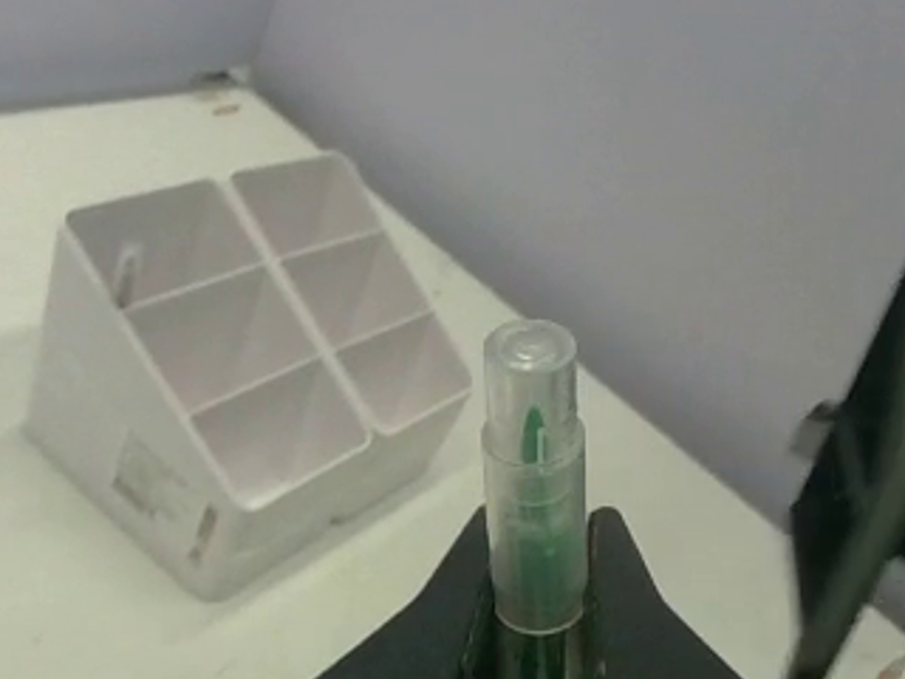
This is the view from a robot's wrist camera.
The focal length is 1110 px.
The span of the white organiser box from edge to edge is 8.5in.
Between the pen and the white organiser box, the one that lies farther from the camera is the white organiser box.
